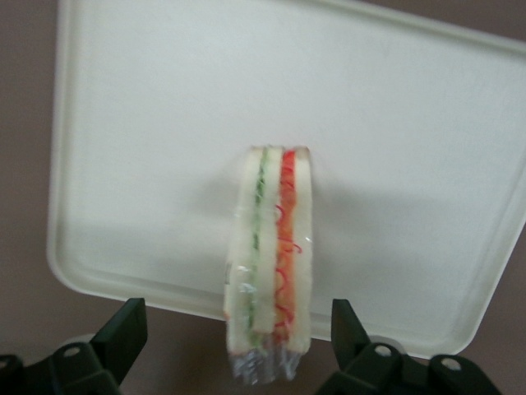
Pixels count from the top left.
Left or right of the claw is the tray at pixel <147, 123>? left
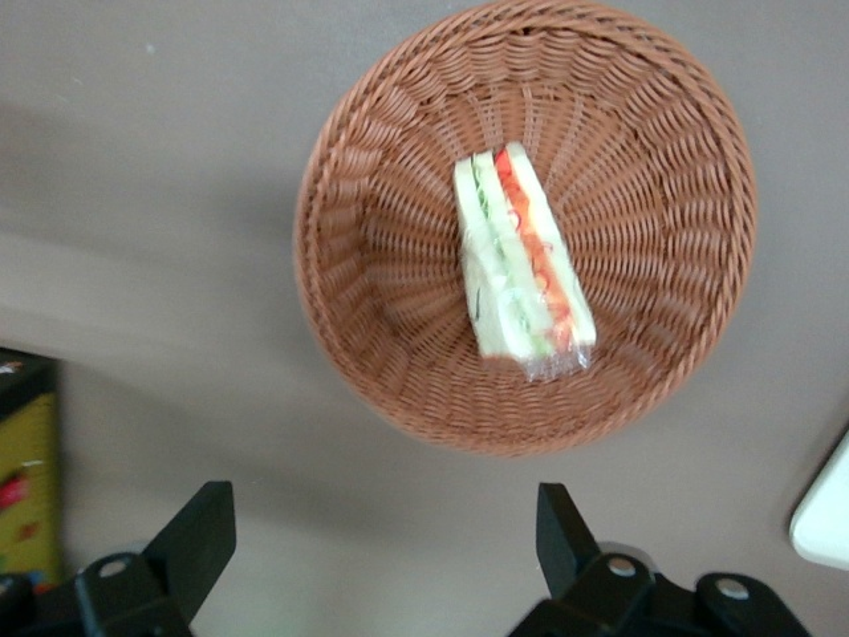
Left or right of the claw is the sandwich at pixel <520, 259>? right
